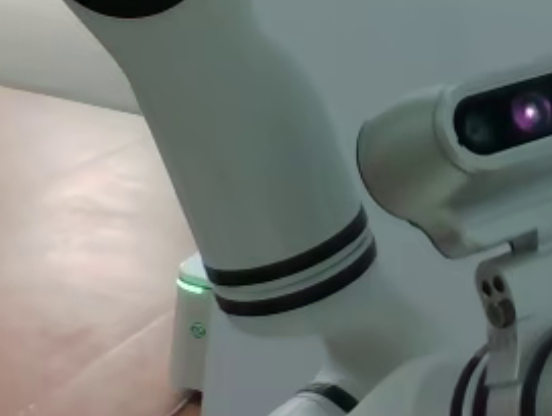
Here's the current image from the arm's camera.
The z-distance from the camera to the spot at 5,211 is 3058 mm.
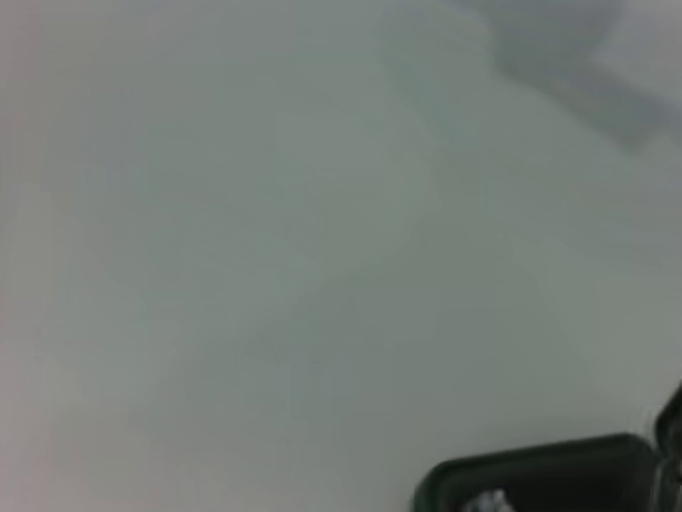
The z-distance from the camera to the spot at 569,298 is 302 mm.
